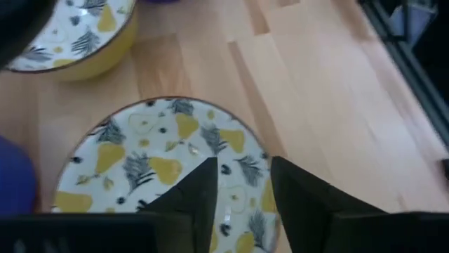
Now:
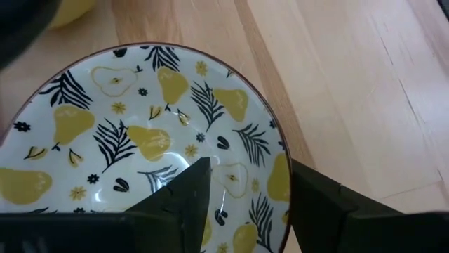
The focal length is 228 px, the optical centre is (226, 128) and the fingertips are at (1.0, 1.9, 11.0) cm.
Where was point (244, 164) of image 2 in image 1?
[243, 186]
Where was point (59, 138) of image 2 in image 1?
[99, 167]
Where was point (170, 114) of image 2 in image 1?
[183, 147]
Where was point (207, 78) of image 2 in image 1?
[214, 121]
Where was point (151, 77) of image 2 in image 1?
[171, 120]
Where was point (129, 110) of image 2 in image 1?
[151, 144]
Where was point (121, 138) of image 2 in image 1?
[143, 166]
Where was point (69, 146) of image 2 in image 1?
[105, 174]
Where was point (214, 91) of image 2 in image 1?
[220, 130]
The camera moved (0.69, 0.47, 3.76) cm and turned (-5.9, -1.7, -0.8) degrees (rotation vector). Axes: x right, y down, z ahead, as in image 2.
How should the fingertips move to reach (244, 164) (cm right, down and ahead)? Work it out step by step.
Match in image 1: (243, 186)
Lens distortion: small
With the camera's turn undone = (243, 186) rotated by (5.9, 1.7, 0.8) degrees = (249, 162)
Shift in x = 249 - 244 = 5 px, too small to triangulate
Depth by eye ≈ 11.4 cm
Right of the camera = (x - centre x) × depth / focal length = (244 - 226) × 11.4 / 228 = 0.9 cm
Down from the camera = (y - centre y) × depth / focal length = (164 - 128) × 11.4 / 228 = 1.8 cm
Offset = (right, down, depth) - fingertips = (0.9, 1.8, 11.4) - (1.0, 1.9, 11.0) = (-0.1, -0.1, 0.4) cm
Between the fingers? yes
